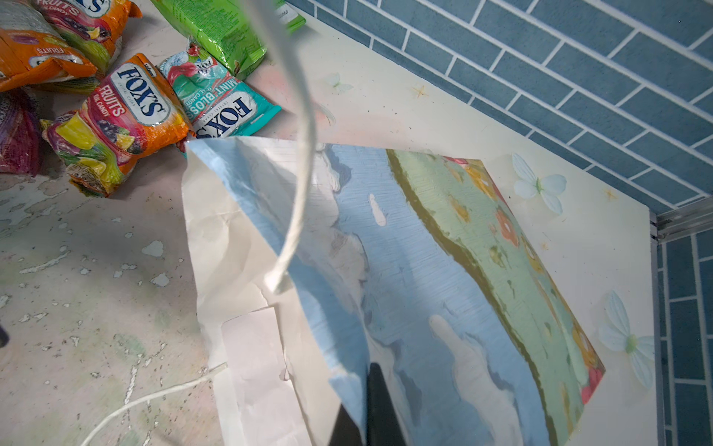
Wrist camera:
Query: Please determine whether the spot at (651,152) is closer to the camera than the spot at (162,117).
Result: No
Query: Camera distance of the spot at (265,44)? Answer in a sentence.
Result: The distance between the camera and the spot at (265,44) comes out to 377 mm.
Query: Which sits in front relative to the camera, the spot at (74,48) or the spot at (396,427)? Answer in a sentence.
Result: Between the spot at (74,48) and the spot at (396,427), the one more in the foreground is the spot at (396,427).
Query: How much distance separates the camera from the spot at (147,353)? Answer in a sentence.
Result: Measured from the camera, the spot at (147,353) is 244 mm away.
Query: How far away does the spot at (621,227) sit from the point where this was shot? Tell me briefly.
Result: The spot at (621,227) is at a depth of 430 mm.
